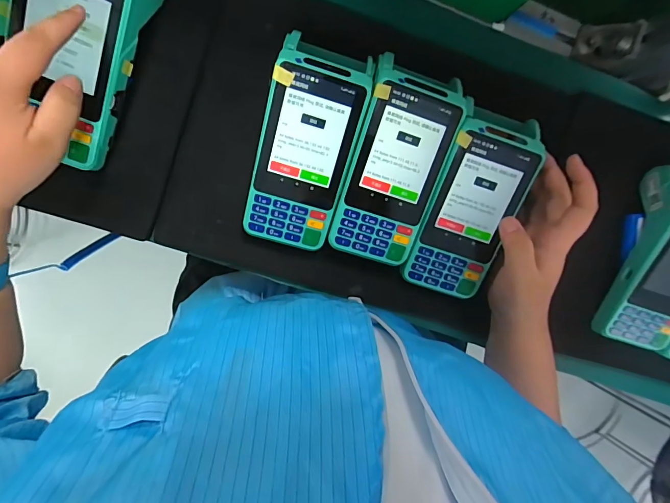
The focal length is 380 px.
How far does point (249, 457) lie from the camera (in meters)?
0.165

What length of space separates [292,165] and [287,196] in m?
0.025

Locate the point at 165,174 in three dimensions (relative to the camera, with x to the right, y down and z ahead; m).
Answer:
(-0.150, -0.068, 0.339)

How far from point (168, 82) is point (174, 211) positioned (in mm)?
113

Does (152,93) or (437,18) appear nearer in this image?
(152,93)

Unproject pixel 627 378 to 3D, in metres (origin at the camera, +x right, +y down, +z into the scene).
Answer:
(0.333, 0.144, 0.434)

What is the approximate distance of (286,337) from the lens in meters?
0.225

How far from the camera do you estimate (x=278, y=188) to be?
12.49 inches

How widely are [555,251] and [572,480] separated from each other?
0.163m

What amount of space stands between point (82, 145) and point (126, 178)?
40 mm

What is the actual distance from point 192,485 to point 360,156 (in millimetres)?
244

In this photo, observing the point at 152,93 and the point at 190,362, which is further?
the point at 152,93

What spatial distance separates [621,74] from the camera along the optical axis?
38.2 cm

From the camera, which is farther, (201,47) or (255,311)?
(201,47)

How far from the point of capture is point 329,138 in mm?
304

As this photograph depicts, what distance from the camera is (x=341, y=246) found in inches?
13.02

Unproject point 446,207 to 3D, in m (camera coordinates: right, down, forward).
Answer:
(0.096, -0.038, 0.328)

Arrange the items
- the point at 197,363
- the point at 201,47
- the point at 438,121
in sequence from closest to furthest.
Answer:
the point at 197,363 → the point at 438,121 → the point at 201,47

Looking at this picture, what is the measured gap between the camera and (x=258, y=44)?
0.333m

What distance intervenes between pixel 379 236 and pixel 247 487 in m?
0.217

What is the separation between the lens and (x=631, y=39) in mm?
357

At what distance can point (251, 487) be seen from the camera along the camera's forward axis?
0.155 m

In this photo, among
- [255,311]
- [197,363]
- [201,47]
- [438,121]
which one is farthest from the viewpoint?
[201,47]
